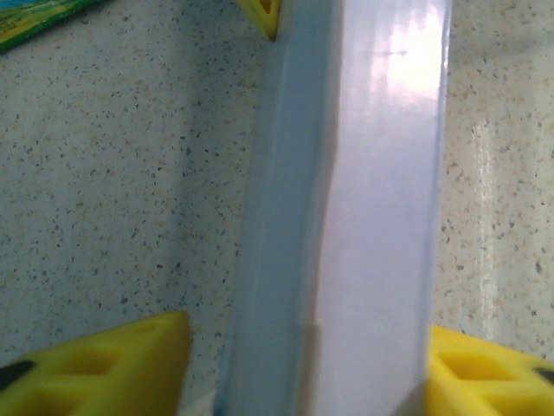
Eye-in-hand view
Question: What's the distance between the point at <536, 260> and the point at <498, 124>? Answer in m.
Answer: Roughly 0.075 m in a straight line.

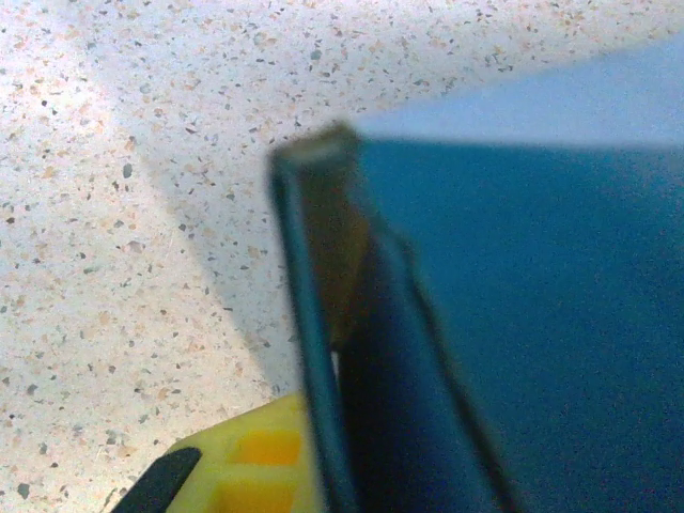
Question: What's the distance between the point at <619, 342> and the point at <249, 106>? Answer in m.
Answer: Roughly 0.160 m in a straight line.

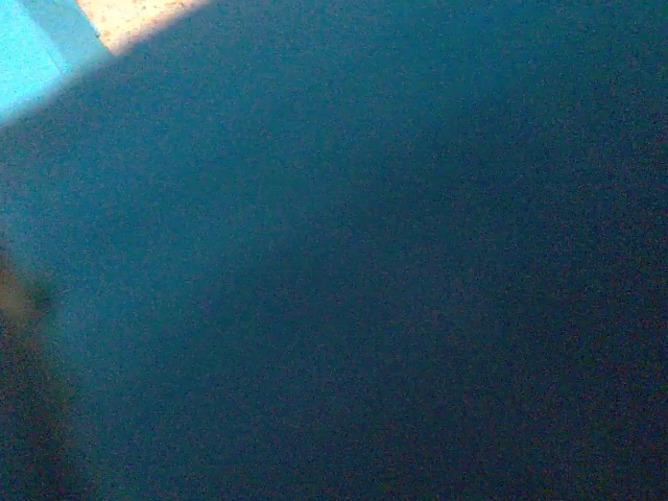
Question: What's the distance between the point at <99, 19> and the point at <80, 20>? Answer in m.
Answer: Roughly 0.009 m in a straight line.

